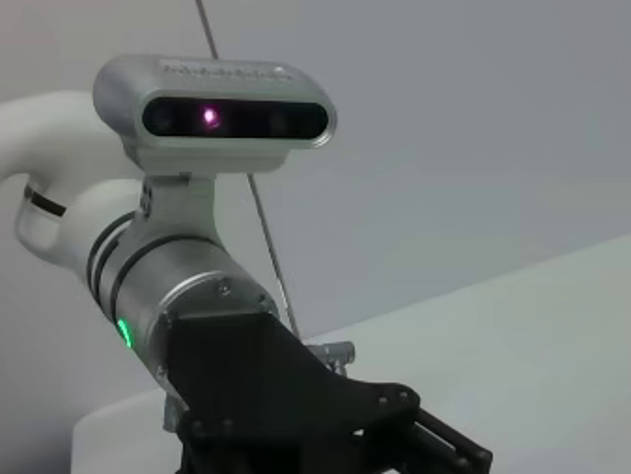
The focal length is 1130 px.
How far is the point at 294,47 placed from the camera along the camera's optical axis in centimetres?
84.9

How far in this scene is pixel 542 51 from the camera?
89.4 centimetres

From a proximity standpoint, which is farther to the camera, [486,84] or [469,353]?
[486,84]

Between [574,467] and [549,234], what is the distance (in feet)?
1.243

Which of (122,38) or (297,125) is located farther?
(122,38)

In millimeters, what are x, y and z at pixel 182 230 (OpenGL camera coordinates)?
(-59, 3, -514)

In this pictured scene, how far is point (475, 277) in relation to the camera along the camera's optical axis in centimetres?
91.7

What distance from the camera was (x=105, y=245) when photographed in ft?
1.732

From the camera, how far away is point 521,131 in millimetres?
903

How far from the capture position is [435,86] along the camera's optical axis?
88.0 centimetres

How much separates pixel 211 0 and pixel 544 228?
32.4 cm

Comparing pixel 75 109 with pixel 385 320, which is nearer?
pixel 75 109

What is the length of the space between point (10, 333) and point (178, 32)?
24.7cm

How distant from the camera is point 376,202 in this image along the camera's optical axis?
0.888 meters

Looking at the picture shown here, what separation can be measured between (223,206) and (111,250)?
0.347m

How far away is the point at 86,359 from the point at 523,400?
0.348 meters

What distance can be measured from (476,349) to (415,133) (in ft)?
0.641

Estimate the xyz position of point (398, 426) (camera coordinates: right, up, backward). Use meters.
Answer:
(0.032, -0.073, -0.433)

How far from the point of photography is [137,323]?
1.571 feet

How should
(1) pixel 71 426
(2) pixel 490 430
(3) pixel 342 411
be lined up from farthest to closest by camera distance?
(1) pixel 71 426 → (2) pixel 490 430 → (3) pixel 342 411

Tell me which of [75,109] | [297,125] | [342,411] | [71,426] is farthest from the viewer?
[71,426]

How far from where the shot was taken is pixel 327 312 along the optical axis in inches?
35.37

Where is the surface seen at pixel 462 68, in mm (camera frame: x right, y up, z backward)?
(115, 133, -882)
